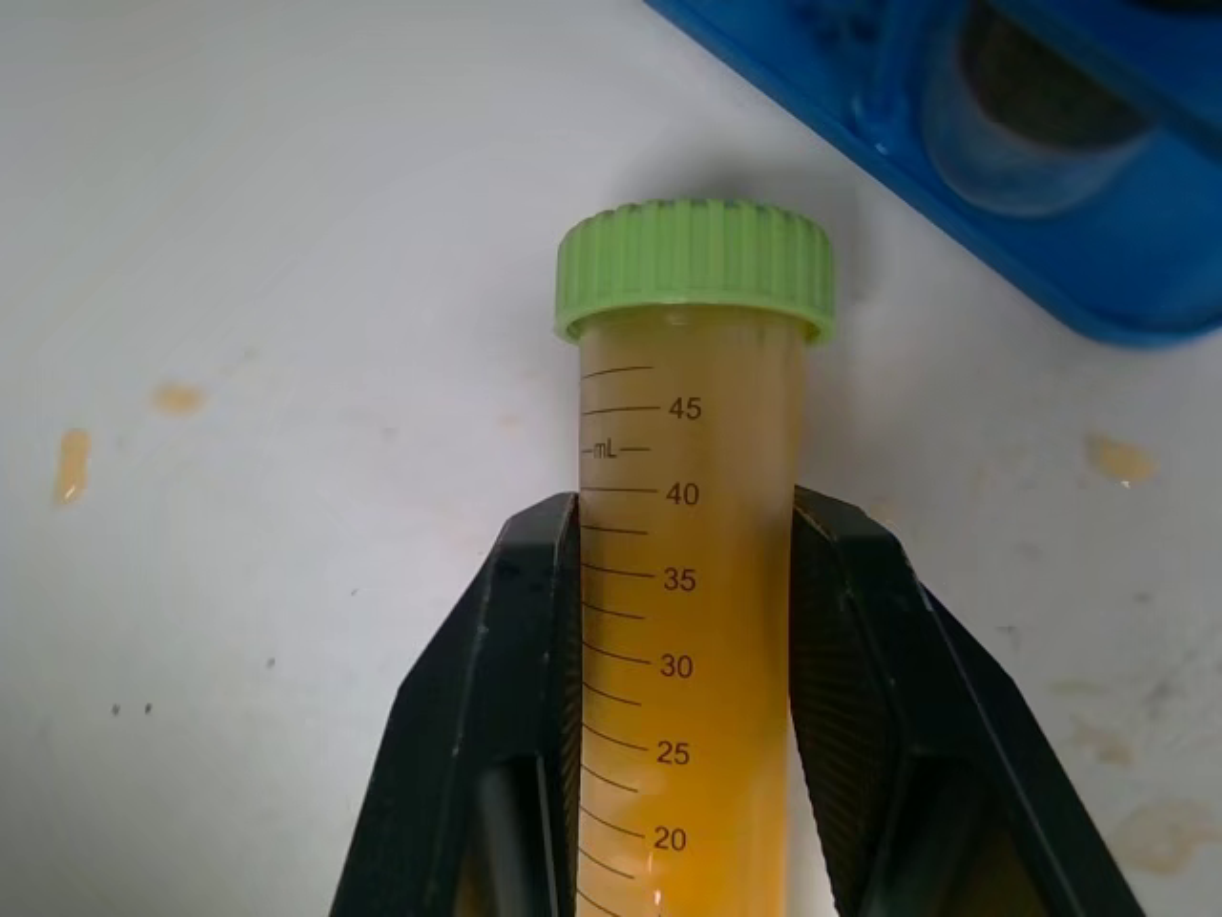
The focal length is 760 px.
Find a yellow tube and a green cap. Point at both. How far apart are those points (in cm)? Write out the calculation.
Yellow tube: pixel (690, 386), depth ≈ 8.3 cm
Green cap: pixel (659, 253), depth ≈ 8.1 cm
Gap across the image ≈ 1.5 cm
Depth gap = 8.3 − 8.1 = 0.2 cm
Straight-line distance = √(gap across the image² + depth gap²) = √(1.5² + 0.2²) = 1.5 cm
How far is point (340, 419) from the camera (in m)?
0.12
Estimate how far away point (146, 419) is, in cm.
13.2
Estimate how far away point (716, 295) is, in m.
0.08
